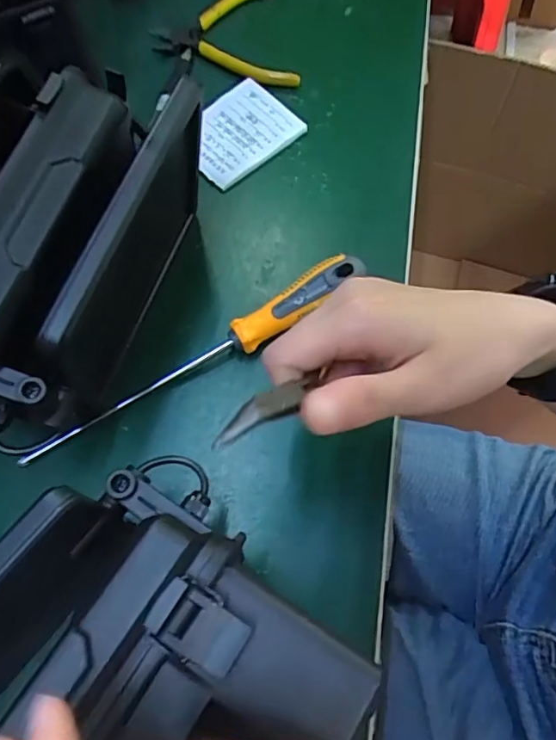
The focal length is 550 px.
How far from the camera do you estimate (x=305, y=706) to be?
0.200 m

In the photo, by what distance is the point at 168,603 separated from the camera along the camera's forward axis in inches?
7.66

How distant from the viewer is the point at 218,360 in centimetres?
35.1

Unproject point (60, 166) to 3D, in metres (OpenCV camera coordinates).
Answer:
(-0.108, -0.101, 0.277)

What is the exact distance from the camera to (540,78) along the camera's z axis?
0.733 m

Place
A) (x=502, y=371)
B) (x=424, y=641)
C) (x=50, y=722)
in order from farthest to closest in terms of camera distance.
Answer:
(x=424, y=641) > (x=502, y=371) > (x=50, y=722)

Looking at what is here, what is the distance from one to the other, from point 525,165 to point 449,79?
22.1cm

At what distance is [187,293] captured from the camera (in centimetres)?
39.8

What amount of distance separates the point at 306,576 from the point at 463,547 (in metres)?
0.192

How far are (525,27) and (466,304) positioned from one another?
1.366 metres

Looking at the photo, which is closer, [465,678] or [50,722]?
[50,722]

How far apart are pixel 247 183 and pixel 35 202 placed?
6.82 inches

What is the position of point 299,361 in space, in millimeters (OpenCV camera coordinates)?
(9, -3, 230)

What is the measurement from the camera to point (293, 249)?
1.278 feet

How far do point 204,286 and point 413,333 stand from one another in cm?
20.8

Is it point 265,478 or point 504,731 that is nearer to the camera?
point 265,478

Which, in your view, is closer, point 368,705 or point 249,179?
point 368,705

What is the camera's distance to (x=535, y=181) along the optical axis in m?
0.913

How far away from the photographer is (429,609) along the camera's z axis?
458 mm

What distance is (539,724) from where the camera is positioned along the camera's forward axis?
360mm

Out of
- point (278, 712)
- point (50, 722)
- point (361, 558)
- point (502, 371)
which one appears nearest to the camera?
point (50, 722)

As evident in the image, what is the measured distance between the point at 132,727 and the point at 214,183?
1.106 feet

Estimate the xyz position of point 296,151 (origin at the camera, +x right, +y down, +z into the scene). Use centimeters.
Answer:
(1.4, -16.6, 41.7)
